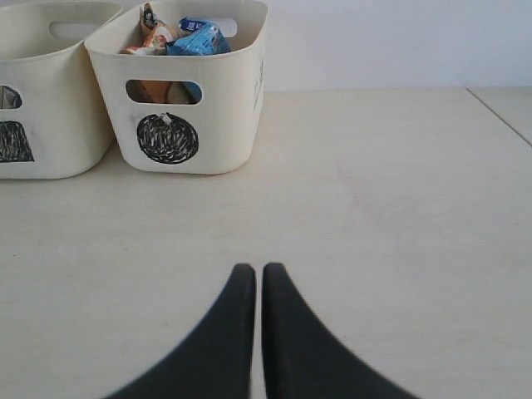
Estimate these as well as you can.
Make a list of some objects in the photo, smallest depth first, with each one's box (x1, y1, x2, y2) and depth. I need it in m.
- white plastic bin: [0, 2, 121, 179]; 0.433 m
- white plastic bin: [86, 0, 268, 175]; 0.438 m
- blue snack bag: [166, 22, 231, 56]; 0.478 m

